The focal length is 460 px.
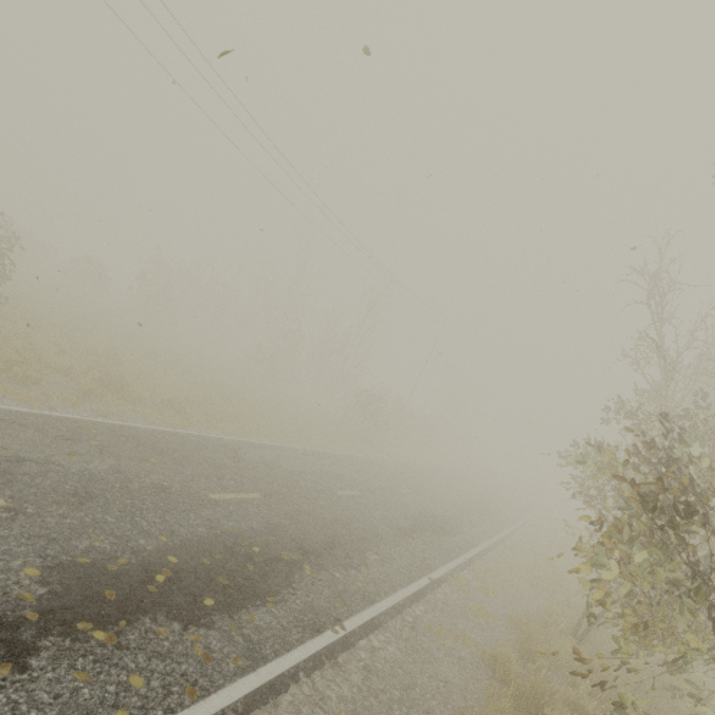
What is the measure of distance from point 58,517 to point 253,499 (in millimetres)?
4139

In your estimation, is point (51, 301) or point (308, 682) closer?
point (308, 682)

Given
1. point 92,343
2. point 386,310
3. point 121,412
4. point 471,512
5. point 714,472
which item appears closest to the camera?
point 714,472

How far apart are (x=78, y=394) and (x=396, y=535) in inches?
353

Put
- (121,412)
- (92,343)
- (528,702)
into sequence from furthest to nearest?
(92,343), (121,412), (528,702)

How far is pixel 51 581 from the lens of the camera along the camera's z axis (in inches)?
187

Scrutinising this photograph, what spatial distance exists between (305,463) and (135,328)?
16.1 metres

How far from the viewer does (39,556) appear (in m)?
5.04

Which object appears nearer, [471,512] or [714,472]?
[714,472]

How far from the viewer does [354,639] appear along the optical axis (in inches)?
256

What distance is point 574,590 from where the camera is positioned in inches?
598

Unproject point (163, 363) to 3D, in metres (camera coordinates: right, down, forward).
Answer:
(-8.00, 0.36, 19.36)

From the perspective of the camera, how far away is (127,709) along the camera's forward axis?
376 centimetres

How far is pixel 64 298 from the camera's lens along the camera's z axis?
81.8ft

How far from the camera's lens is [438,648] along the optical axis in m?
7.51

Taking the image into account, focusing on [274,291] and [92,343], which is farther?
[274,291]

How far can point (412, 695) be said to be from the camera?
19.5ft

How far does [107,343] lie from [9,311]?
10.8 feet

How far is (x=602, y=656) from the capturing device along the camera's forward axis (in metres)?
4.86

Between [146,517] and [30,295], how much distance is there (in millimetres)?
19791

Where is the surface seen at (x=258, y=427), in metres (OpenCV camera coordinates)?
(-3.79, 2.81, 17.61)
